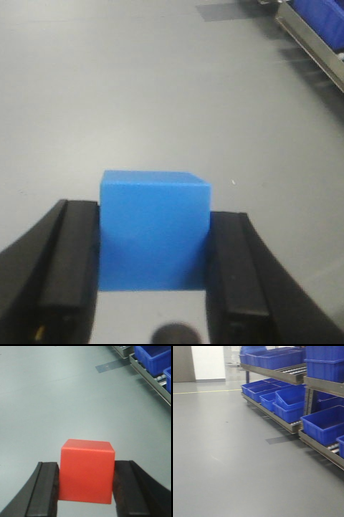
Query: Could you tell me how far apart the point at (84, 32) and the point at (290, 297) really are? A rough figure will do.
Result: 6 ft
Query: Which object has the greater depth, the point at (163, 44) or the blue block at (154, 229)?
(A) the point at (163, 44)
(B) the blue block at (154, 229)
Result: (A) the point at (163, 44)
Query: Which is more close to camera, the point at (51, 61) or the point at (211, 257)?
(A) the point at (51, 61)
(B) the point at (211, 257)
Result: (B) the point at (211, 257)
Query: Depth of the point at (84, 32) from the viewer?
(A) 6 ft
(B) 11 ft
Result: (A) 6 ft
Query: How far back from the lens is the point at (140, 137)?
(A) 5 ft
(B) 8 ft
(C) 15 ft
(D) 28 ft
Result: (A) 5 ft
